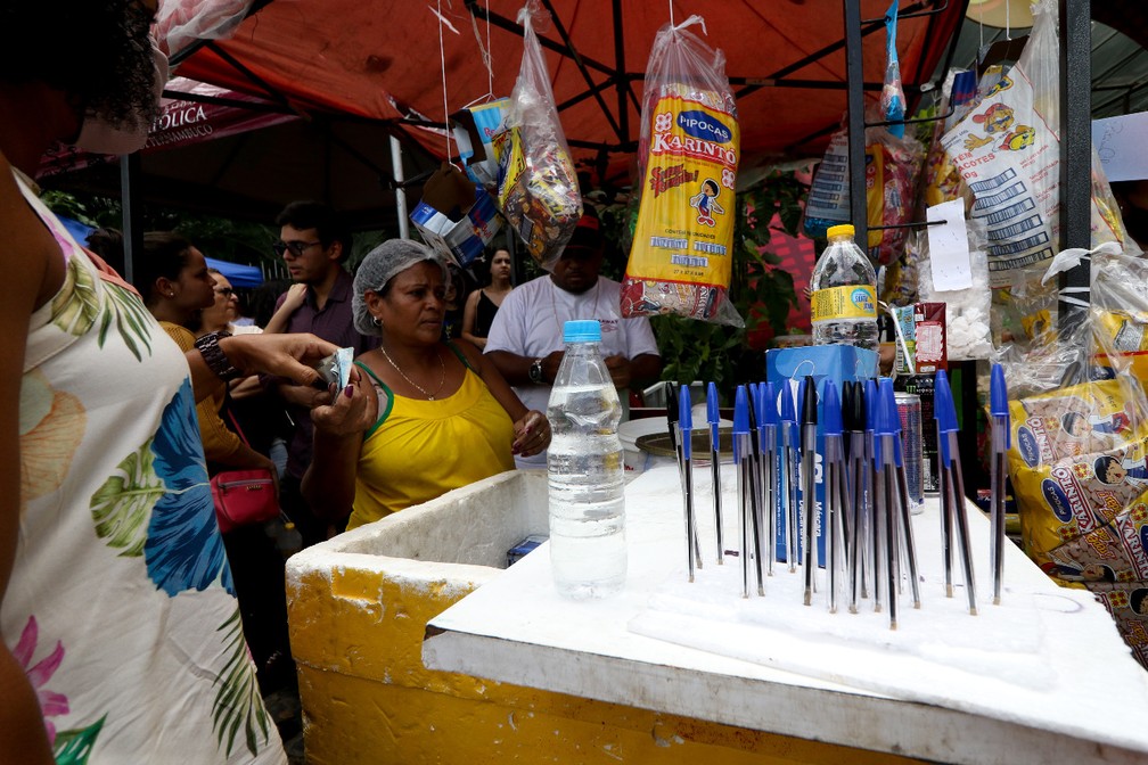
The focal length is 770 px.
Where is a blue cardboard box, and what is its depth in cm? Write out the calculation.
Position in the image: (821, 372)
Edges: (784, 559), (823, 345)
Span in pixels = sqrt((823 - 784)^2 + (559 - 345)^2) = 218 px
True span ≈ 17.7 cm
Distance = focal length * true span / span in pixels = 770 * 17.7 / 218 = 62.5 cm
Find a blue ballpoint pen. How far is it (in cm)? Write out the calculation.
Position in the image: (887, 496)
Edges: (883, 377), (890, 627)
Span in pixels = sqrt((890 - 883)^2 + (627 - 377)^2) = 250 px
True span ≈ 14.8 cm
Distance = focal length * true span / span in pixels = 770 * 14.8 / 250 = 45.6 cm
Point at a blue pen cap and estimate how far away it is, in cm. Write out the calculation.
Position in the image: (944, 414)
Edges: (941, 369), (948, 465)
Span in pixels = sqrt((948 - 941)^2 + (465 - 369)^2) = 96 px
True span ≈ 5.6 cm
Distance = focal length * true span / span in pixels = 770 * 5.6 / 96 = 44.9 cm
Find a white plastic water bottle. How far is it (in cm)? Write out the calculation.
Position in the image: (585, 471)
Edges: (581, 322), (590, 595)
Span in pixels = sqrt((590 - 581)^2 + (595 - 322)^2) = 273 px
True span ≈ 19.9 cm
Distance = focal length * true span / span in pixels = 770 * 19.9 / 273 = 56.1 cm
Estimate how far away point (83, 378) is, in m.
0.449
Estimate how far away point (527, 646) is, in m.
0.465
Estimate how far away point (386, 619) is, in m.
0.698
